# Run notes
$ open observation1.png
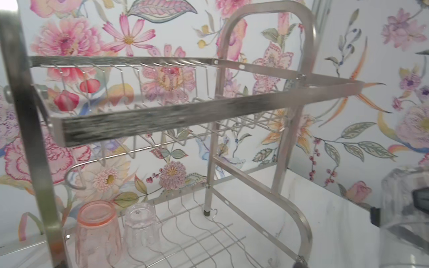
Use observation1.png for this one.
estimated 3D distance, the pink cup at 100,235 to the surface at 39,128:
23.2 cm.
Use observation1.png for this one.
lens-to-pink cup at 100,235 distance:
29.9 cm.
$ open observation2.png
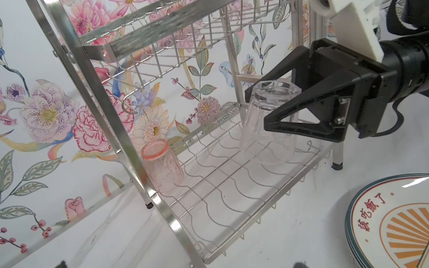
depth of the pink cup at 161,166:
40.6 cm.
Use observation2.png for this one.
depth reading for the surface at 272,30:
77.9 cm.
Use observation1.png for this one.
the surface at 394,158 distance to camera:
67.5 cm.
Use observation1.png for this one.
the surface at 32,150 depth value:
12.7 cm.
